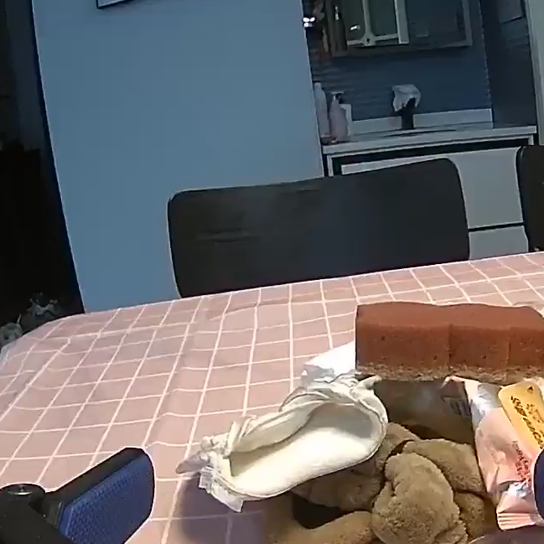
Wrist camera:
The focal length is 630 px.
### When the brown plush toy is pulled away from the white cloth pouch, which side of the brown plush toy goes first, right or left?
right

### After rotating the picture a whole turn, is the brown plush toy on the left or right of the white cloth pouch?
right

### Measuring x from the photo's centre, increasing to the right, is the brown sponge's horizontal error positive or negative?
positive

